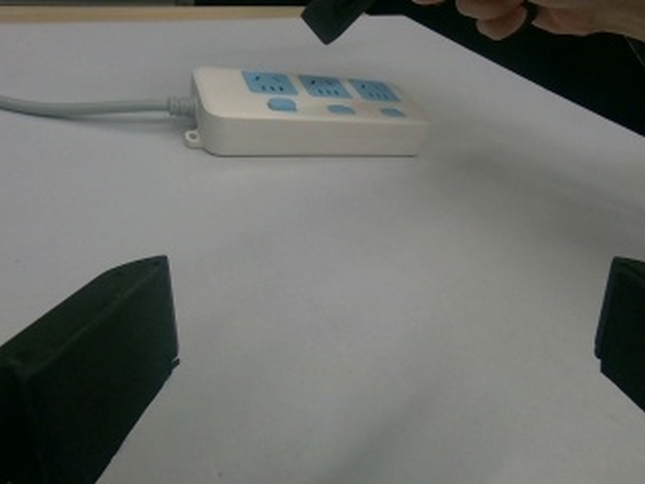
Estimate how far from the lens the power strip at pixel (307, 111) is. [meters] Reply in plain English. The power strip at pixel (307, 111) appears at a camera distance of 0.290 m.
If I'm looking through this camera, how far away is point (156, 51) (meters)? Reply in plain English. The depth of point (156, 51) is 0.370 m.
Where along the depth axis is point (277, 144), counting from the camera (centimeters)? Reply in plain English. Point (277, 144) sits 28.6 cm from the camera.
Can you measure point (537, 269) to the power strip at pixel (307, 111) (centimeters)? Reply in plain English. Point (537, 269) and the power strip at pixel (307, 111) sit about 17.9 cm from each other.
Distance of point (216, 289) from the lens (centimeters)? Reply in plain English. The distance from the camera to point (216, 289) is 20.4 cm.
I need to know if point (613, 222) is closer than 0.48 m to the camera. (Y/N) Y
